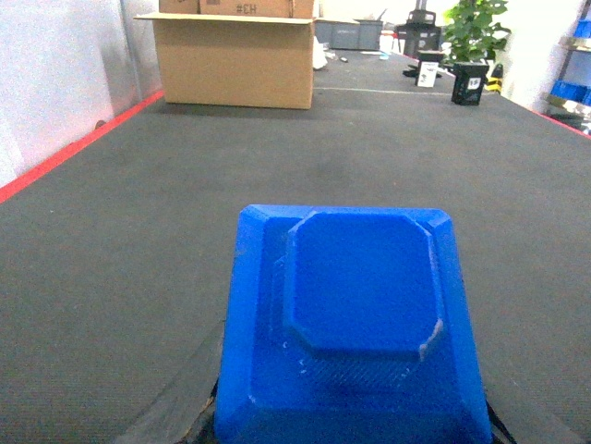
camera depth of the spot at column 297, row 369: 6.2 cm
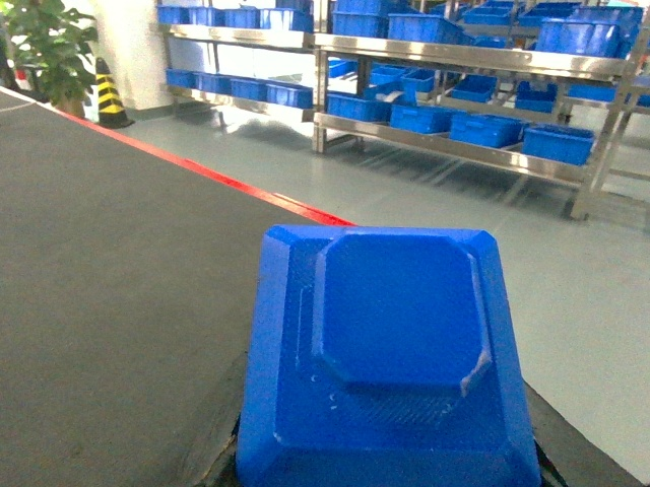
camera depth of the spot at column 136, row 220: 61.0 cm
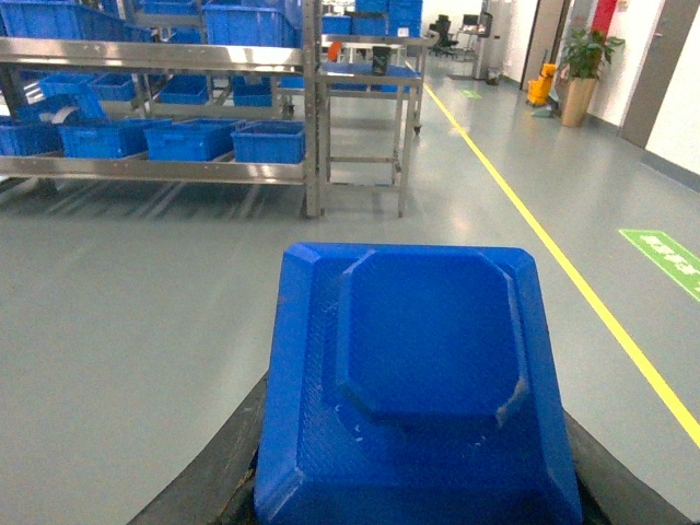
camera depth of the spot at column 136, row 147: 238.6 cm
